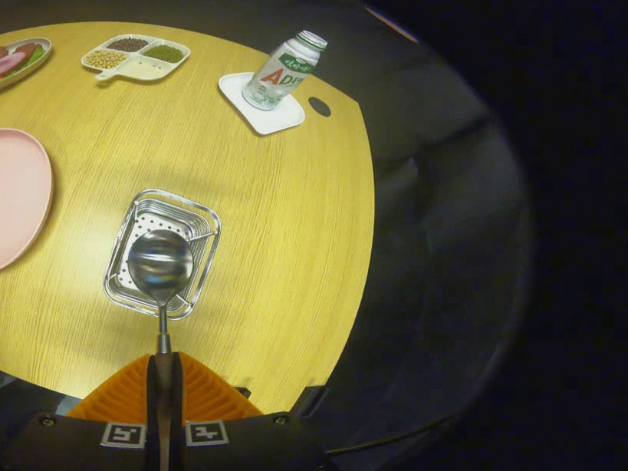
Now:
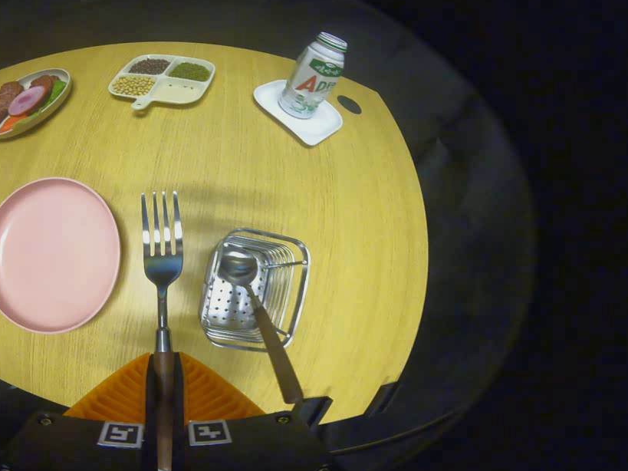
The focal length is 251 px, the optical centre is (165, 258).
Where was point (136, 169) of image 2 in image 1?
[83, 134]
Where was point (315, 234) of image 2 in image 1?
[246, 217]
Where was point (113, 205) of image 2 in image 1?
[54, 160]
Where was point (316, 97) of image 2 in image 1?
[279, 89]
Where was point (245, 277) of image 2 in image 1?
[159, 243]
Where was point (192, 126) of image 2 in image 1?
[148, 101]
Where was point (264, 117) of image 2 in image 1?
[221, 102]
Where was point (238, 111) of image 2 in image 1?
[198, 93]
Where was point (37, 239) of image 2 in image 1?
out of view
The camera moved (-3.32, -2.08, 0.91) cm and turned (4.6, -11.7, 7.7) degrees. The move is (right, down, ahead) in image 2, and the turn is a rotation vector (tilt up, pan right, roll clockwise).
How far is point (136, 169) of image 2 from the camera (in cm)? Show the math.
Same point in image 1: (83, 134)
Lens distortion: too large to triangulate
Depth: about 30.5 cm
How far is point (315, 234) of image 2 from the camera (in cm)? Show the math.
Same point in image 1: (246, 217)
Lens distortion: too large to triangulate
Depth: about 26.7 cm
